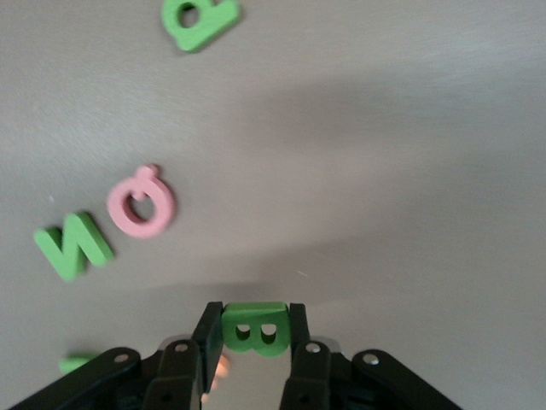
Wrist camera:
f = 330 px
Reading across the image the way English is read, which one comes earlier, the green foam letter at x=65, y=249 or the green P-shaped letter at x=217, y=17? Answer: the green foam letter
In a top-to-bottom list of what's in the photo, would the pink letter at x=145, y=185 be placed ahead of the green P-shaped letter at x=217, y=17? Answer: no
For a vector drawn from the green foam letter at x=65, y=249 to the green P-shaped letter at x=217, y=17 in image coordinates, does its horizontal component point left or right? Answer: right
